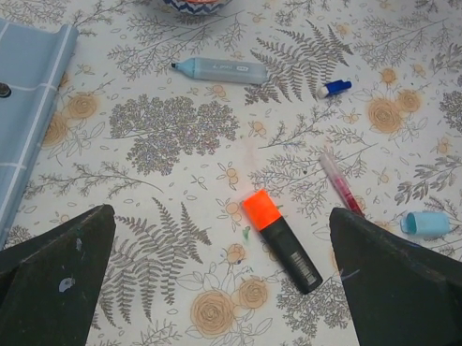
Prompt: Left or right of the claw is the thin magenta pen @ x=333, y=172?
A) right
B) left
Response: A

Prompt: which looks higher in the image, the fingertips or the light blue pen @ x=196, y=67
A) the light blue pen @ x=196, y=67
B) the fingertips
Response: A

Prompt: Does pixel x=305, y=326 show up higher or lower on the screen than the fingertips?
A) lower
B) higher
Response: A

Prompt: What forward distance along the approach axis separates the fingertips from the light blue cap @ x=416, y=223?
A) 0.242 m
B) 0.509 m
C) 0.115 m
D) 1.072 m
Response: C

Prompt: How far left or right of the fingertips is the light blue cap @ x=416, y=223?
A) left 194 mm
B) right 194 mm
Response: B

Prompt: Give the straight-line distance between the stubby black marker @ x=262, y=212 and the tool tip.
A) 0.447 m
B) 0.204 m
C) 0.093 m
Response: B

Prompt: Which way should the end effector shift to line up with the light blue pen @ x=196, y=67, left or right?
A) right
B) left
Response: B

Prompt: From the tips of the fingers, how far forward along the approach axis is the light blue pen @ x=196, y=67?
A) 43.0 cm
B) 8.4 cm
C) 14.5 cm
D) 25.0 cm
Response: D

